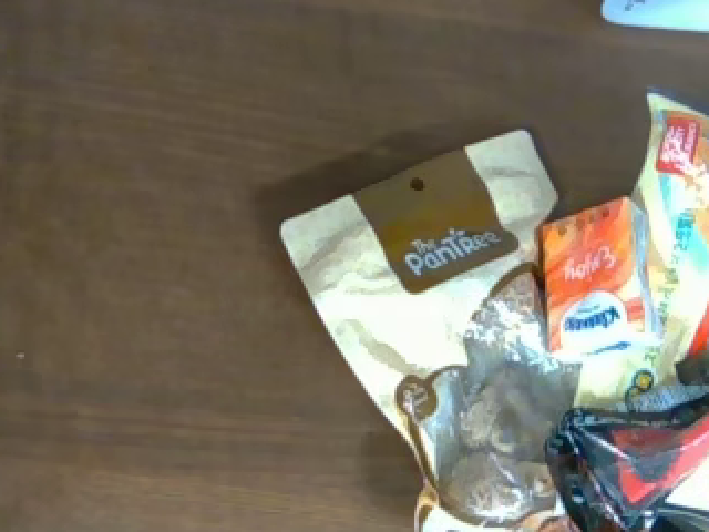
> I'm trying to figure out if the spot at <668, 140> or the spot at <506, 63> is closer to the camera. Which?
spot at <668, 140>
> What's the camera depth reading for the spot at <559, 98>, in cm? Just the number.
43.8
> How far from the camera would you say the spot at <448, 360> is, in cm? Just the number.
37.4
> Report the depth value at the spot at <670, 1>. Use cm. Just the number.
42.4
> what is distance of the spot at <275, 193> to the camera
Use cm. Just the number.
40.7
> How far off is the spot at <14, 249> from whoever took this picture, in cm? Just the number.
38.4
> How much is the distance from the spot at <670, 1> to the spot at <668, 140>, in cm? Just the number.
9.8
